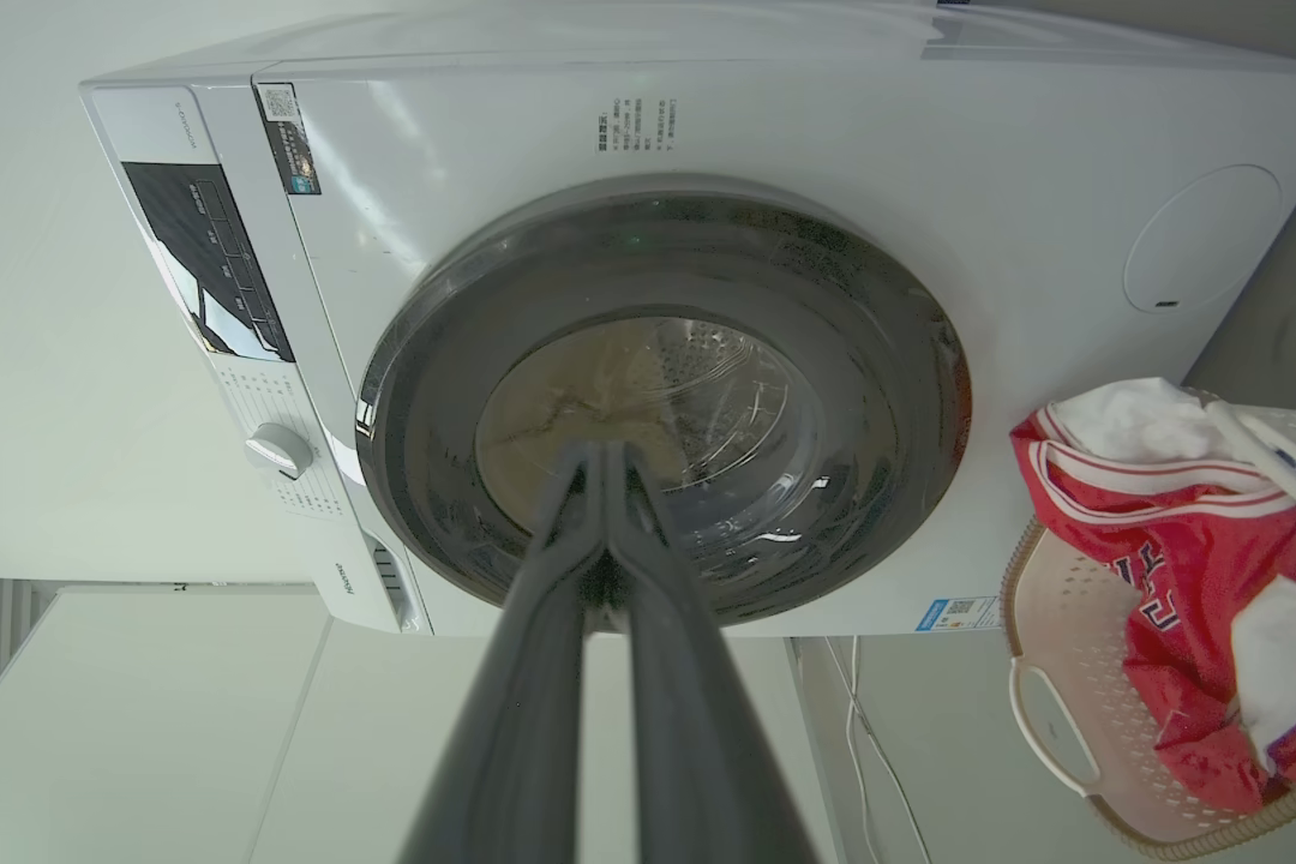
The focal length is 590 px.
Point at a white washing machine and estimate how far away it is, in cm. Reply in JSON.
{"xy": [760, 238], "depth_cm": 34.8}
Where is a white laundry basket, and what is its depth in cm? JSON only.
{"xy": [1068, 604], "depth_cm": 53.2}
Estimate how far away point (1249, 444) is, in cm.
35.5
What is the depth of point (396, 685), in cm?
141.9
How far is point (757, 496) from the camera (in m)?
0.596
